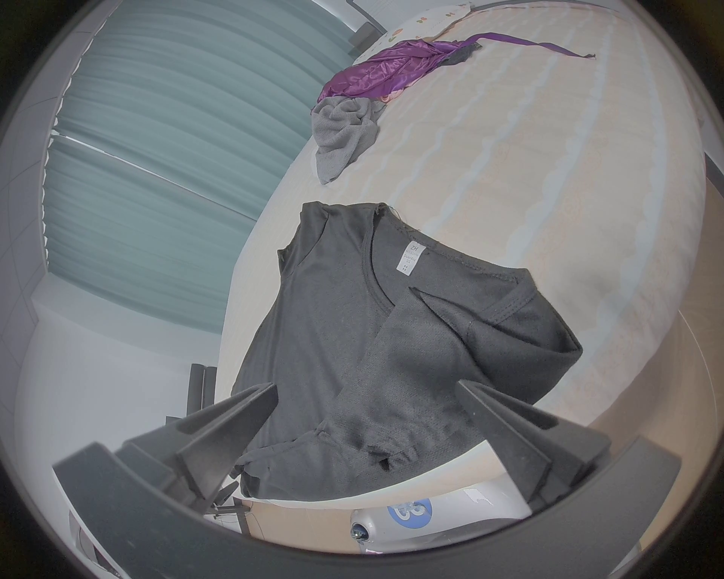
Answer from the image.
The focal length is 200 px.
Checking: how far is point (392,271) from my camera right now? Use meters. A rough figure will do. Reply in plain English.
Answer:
Measured from the camera, point (392,271) is 0.19m away.
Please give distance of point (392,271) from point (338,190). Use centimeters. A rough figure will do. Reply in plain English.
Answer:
distance from point (392,271) to point (338,190) is roughly 24cm
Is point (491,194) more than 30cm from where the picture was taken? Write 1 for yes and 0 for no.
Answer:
0
